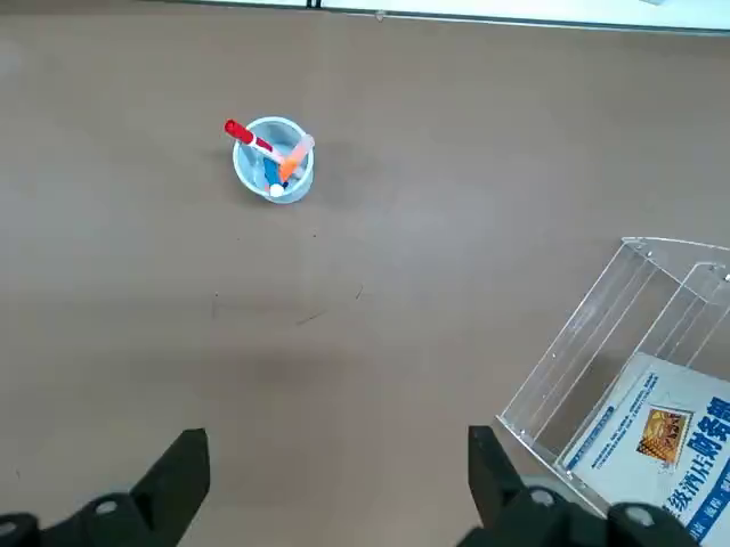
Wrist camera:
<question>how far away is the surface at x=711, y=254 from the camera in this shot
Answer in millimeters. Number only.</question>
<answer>625</answer>
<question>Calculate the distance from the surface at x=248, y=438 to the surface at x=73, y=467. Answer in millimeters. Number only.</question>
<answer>238</answer>
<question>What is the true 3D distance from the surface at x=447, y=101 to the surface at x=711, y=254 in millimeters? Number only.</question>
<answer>434</answer>
